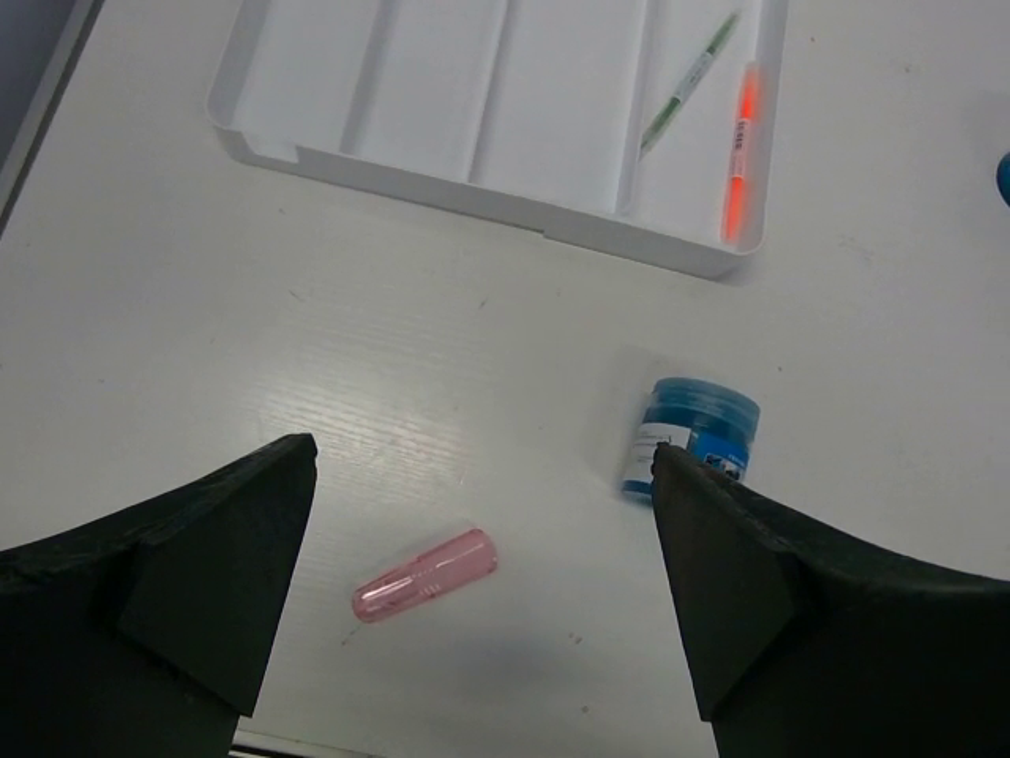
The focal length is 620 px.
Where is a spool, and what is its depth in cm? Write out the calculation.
Pixel: (695, 435)
Edge pixels: (635, 433), (748, 459)
Apparent size = √((748 − 635)² + (459 − 433)²) = 116 px
Real size ≈ 6.4 cm
Distance = focal length × real size ÷ apparent size = 620 × 6.4 ÷ 116 = 34.2 cm
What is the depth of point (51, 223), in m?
0.370
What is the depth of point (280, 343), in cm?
37.5
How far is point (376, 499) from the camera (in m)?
0.366
